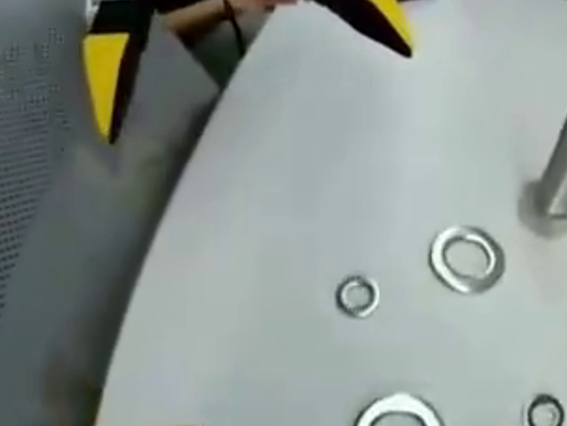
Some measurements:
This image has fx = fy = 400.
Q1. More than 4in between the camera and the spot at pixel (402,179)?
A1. Yes

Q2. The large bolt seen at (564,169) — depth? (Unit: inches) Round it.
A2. 6in

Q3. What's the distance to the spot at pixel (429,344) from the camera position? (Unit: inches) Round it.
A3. 6in

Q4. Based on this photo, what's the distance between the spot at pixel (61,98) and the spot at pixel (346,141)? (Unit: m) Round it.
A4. 0.17m

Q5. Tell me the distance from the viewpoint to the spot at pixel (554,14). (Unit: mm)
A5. 345mm

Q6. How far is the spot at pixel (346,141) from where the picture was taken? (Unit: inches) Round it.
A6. 9in

